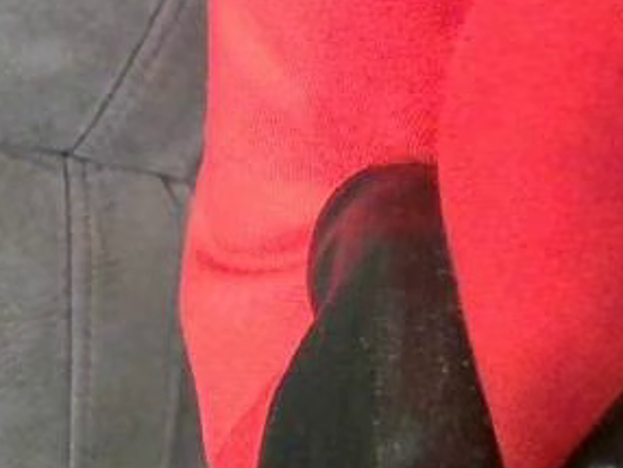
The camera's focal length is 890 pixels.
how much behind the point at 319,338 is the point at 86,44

That's about 24.6 centimeters.

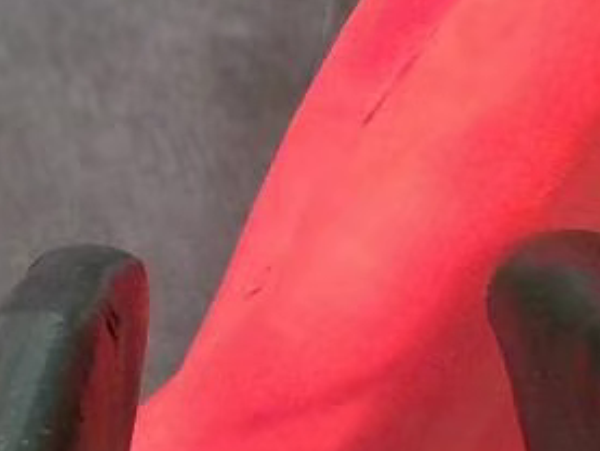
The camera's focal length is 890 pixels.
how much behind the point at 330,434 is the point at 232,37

That's about 34.7 centimeters.

